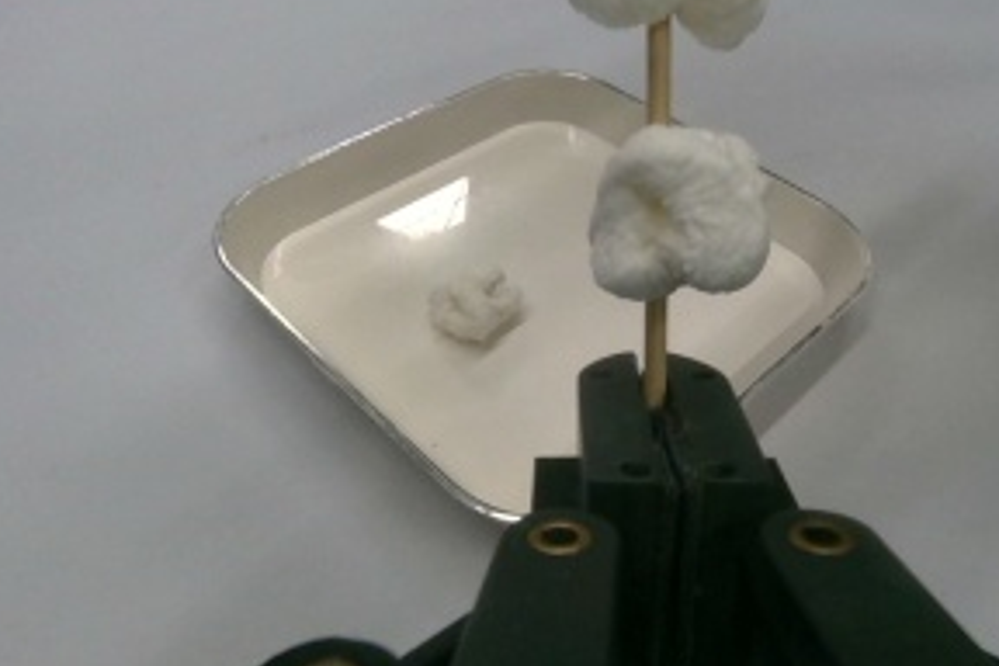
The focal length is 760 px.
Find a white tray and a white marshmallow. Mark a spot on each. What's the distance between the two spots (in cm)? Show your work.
White tray: at (452, 192), depth ≈ 25.4 cm
White marshmallow: at (473, 300), depth ≈ 20.2 cm
Gap across the image ≈ 4.4 cm
Depth gap = 25.4 - 20.2 = 5.2 cm
Distance = sqrt(gap across the image^2 + depth gap^2) = sqrt(4.4^2 + 5.2^2) = 6.8 cm
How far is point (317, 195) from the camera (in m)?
0.236
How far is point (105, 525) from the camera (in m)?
0.170
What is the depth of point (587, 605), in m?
0.062
